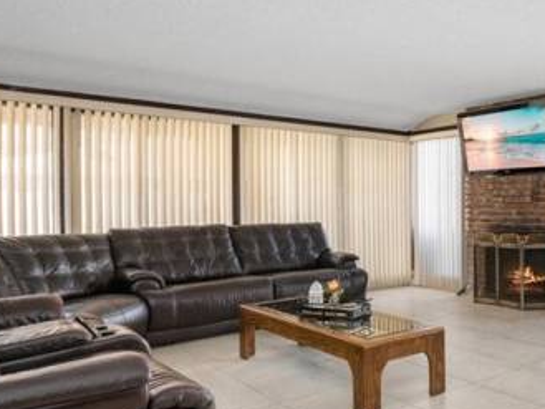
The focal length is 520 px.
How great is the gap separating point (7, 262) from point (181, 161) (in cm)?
219

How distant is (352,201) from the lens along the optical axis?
304 inches

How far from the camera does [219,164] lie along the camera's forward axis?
694 centimetres

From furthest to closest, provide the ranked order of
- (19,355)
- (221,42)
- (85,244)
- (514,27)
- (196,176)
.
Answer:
(196,176) > (85,244) > (221,42) > (514,27) > (19,355)

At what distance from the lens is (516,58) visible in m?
4.40

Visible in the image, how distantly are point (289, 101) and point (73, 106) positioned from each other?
2.23 m

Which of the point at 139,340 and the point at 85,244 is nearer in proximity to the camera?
the point at 139,340

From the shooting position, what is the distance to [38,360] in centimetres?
276

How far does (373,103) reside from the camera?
6594 mm

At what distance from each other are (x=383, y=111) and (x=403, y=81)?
1520 mm

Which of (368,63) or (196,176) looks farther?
(196,176)

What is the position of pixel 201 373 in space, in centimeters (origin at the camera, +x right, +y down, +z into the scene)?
(-45, 124, 411)

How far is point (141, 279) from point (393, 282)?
13.3 feet

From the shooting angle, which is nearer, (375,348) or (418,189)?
(375,348)

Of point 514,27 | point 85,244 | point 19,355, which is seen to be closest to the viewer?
point 19,355

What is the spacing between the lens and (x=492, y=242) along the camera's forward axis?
607 centimetres

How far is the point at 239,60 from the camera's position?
5107mm

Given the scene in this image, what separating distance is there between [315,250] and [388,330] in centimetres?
327

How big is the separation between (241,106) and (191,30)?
2546 mm

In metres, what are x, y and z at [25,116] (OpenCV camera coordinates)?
(-2.29, -0.87, 6.16)

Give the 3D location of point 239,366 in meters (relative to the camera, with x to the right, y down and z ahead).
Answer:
(-0.19, 1.24, 4.20)

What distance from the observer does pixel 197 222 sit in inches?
268

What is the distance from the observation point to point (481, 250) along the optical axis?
6.32 metres
